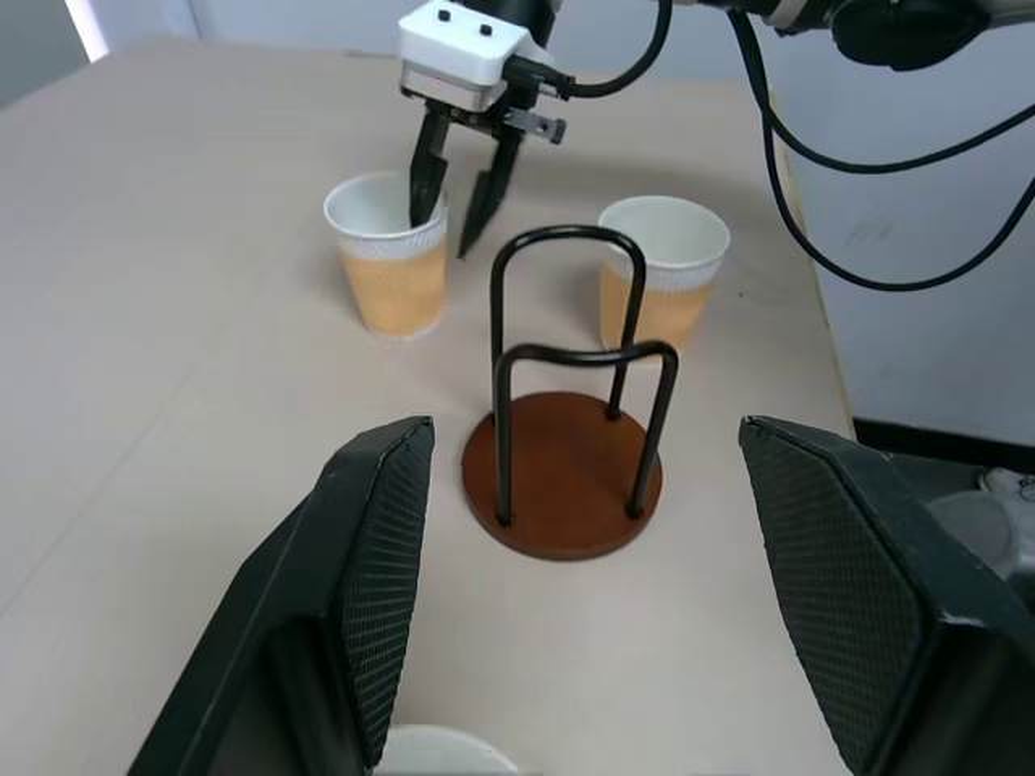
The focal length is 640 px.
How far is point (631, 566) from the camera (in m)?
0.305
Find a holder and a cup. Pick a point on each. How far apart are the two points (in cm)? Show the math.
Holder: pixel (573, 448), depth ≈ 34.5 cm
Cup: pixel (393, 259), depth ≈ 36.1 cm
Difference across the image ≈ 14.5 cm
Depth difference = 36.1 - 34.5 = 1.6 cm
Straight-line distance = √(difference across the image² + depth difference²) = √(14.5² + 1.6²) = 14.6 cm
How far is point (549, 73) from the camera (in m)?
0.303
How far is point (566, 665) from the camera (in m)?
0.275
